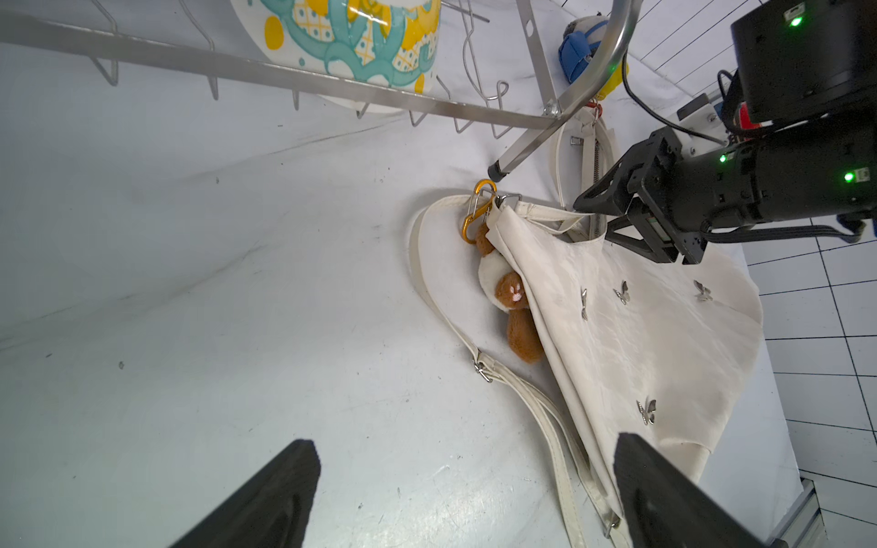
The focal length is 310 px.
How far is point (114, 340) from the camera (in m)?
0.142
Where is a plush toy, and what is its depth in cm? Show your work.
Pixel: (500, 280)
Endpoints: (477, 231), (538, 361)
Apparent size = √((538 - 477)² + (361 - 231)²) = 144 px
Real size ≈ 11.1 cm
Depth = focal length · real size / apparent size = 310 · 11.1 / 144 = 23.9 cm
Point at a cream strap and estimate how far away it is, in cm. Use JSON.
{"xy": [494, 371], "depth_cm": 24.5}
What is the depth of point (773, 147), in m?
0.165
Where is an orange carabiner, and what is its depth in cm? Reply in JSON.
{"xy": [473, 212], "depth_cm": 25.3}
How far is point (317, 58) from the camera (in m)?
0.149
